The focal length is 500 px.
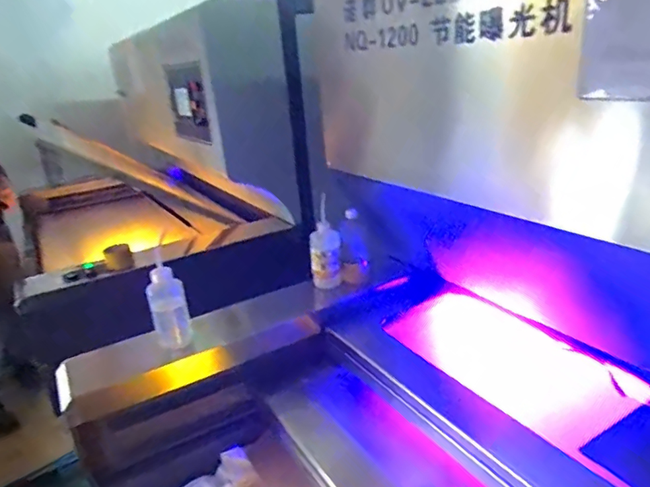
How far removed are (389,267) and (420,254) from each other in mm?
89

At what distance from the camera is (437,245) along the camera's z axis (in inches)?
51.34

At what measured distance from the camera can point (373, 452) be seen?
3.660ft

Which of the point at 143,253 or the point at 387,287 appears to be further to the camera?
the point at 143,253

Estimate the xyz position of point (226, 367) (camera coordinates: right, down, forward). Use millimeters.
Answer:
(-210, 265, 1071)

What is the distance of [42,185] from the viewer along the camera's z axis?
92.05 inches

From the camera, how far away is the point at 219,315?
1.20 metres

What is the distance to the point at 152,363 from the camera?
1057 millimetres

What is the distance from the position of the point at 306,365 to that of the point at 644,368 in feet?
2.23

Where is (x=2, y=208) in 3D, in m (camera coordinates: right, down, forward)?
(-1.310, -0.144, 2.039)

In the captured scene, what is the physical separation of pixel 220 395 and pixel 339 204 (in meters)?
0.53

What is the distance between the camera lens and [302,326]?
1.13 metres

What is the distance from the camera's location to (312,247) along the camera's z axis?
4.033 ft

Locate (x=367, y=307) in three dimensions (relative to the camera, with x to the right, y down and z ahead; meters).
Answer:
(0.104, 0.158, 1.229)

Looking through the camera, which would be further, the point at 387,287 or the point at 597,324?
the point at 387,287

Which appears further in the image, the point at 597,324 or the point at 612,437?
the point at 597,324

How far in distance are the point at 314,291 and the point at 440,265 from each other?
34.2 centimetres

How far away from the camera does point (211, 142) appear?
5.502 ft

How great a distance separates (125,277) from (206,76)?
676mm

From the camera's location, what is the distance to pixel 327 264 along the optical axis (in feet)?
4.14

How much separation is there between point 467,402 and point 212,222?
3.379 ft

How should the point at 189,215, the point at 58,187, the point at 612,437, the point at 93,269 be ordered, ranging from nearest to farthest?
the point at 612,437 < the point at 93,269 < the point at 189,215 < the point at 58,187

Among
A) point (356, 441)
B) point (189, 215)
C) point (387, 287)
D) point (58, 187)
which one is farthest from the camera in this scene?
point (58, 187)
